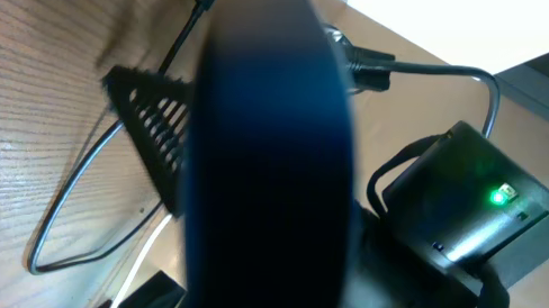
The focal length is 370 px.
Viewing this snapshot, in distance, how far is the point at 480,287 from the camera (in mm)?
192

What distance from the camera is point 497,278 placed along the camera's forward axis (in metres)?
0.19

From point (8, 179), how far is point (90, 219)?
0.14 metres

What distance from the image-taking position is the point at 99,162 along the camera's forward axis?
252 millimetres

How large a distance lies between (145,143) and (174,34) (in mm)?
99

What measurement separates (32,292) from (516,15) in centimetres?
75.0

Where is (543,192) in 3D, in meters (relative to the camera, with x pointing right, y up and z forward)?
(0.120, -0.017, 0.172)

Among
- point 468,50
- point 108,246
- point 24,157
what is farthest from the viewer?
point 468,50

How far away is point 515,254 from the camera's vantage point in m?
0.18

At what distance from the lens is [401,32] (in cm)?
88.0

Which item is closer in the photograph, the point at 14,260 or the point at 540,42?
the point at 14,260

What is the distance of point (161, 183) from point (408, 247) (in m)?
0.13

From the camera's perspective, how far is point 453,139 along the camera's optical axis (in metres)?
0.19

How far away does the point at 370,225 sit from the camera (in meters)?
0.21

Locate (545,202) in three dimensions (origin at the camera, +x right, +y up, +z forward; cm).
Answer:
(12.1, -2.2, 17.3)

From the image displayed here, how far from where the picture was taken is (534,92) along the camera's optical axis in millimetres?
858

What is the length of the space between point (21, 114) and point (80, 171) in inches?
3.32

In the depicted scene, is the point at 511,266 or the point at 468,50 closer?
the point at 511,266

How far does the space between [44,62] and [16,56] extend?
15mm

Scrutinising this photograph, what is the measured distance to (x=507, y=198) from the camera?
173mm

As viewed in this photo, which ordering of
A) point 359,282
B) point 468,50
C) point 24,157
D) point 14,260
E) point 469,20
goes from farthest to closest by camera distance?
point 468,50 > point 469,20 > point 14,260 > point 359,282 > point 24,157

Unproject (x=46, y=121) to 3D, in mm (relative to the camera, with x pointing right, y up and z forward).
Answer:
(-113, 16, 172)

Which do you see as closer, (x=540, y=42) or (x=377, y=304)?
(x=377, y=304)
